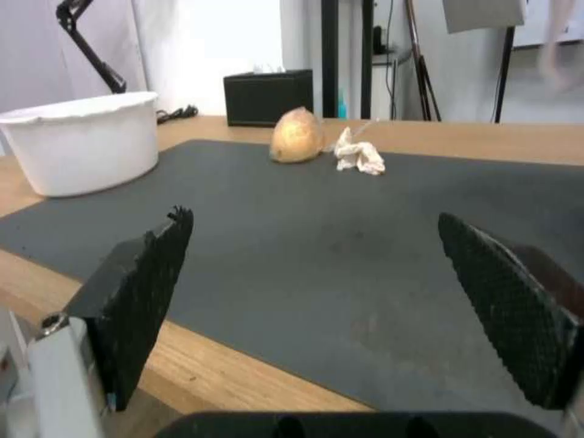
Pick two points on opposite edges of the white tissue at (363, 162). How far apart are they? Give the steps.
Real size: about 8.3 cm
Endpoints: (335, 143), (379, 174)
Size in pixels = sqrt((379 - 335)^2 + (174 - 143)^2) = 54 px
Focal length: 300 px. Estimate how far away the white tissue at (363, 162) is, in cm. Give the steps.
Depth = focal length * real size / size in pixels = 300 * 8.3 / 54 = 46.1 cm
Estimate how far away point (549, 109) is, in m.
2.328
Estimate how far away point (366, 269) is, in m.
0.264
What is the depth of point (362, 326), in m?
0.213
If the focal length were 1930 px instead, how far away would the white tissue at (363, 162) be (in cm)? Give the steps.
Depth = focal length * real size / size in pixels = 1930 * 8.3 / 54 = 296.6 cm
